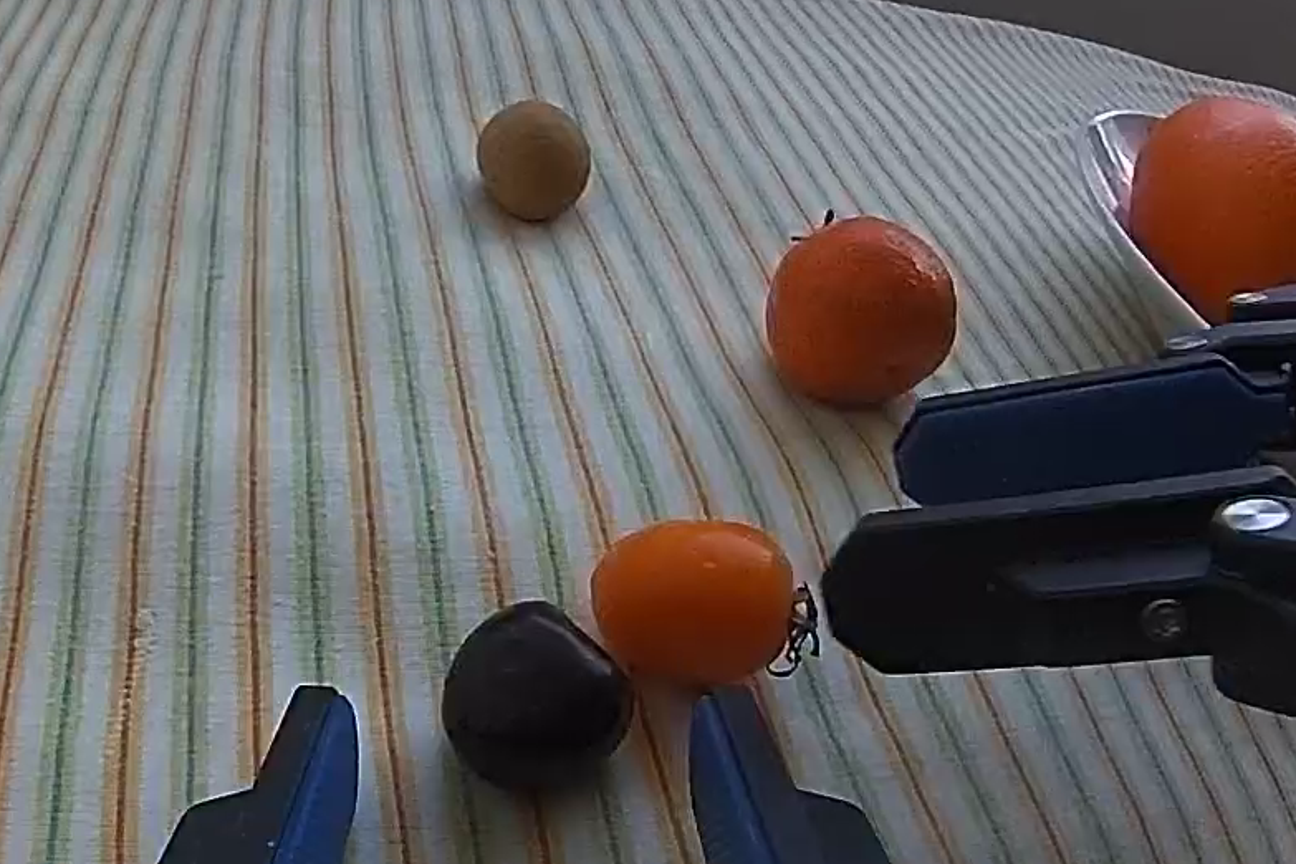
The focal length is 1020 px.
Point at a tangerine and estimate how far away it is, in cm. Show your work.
Pixel: (859, 310)
Edges: (863, 216), (863, 409)
Apparent size = 409 - 216 = 193 px
Physical size ≈ 3.6 cm
Distance from the camera = focal length · physical size / apparent size = 1020 · 3.6 / 193 = 19.0 cm
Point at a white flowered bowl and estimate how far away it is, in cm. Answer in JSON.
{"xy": [1108, 181], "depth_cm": 21.6}
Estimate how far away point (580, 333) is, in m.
0.19
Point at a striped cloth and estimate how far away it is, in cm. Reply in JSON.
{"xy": [48, 431], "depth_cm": 15.4}
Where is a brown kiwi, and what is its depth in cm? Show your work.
Pixel: (532, 161)
Edges: (477, 162), (591, 162)
Apparent size = 591 - 477 = 114 px
Physical size ≈ 2.5 cm
Distance from the camera = focal length · physical size / apparent size = 1020 · 2.5 / 114 = 22.4 cm
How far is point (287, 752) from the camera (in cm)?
10.3
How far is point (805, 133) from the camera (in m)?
0.26
